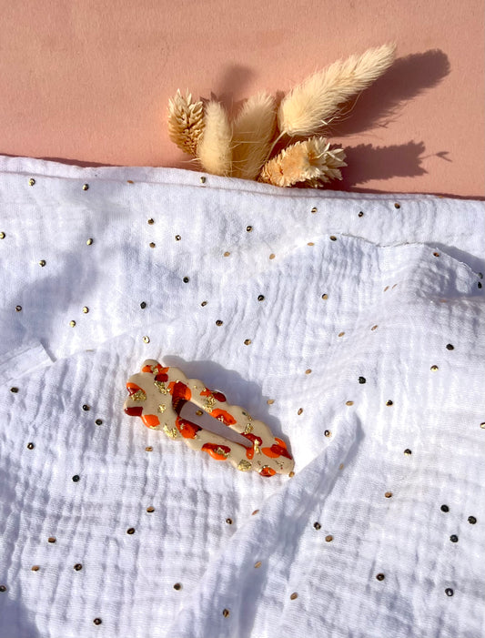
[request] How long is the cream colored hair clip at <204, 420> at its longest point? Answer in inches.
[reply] approx. 2.6 in
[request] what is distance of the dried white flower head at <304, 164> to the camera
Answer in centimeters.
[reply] approx. 32.3 cm
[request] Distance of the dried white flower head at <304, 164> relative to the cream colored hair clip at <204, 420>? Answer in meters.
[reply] approx. 0.099 m
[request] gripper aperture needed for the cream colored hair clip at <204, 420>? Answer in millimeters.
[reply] approx. 22 mm
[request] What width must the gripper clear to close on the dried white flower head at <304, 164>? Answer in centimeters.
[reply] approx. 1.7 cm
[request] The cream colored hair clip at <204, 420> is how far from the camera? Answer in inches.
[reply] approx. 12.7 in
